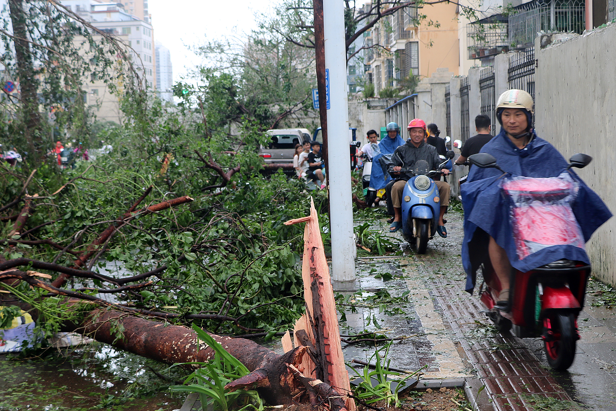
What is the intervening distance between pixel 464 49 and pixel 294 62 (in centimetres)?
983

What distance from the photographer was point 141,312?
5.97 meters

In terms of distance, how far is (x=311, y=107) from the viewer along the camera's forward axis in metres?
31.5

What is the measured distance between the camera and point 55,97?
39.1 feet

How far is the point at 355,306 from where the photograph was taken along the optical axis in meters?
7.38

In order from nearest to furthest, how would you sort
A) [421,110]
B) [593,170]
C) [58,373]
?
[58,373] < [593,170] < [421,110]

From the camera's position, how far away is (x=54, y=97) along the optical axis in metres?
11.9

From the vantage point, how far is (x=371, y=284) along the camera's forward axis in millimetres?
8540

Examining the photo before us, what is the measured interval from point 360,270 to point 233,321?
370 cm

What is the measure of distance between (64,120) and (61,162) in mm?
1900

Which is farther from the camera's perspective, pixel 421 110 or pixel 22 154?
pixel 421 110

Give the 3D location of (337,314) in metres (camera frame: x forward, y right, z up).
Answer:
(6.84, 0.29, -1.06)

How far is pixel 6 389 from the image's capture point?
5563mm

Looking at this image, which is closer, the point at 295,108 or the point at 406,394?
the point at 406,394

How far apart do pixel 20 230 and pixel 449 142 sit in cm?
1230

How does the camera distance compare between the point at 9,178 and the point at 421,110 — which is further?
the point at 421,110

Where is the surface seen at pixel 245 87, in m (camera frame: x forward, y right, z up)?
(33.17, -2.94, 5.59)

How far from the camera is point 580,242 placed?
499cm

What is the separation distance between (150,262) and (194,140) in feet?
12.1

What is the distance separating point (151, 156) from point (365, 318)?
4976 mm

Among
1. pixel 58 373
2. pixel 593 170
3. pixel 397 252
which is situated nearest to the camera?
pixel 58 373

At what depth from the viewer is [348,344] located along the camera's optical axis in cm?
603

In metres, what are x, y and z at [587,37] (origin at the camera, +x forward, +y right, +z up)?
(7.80, 3.04, 1.83)
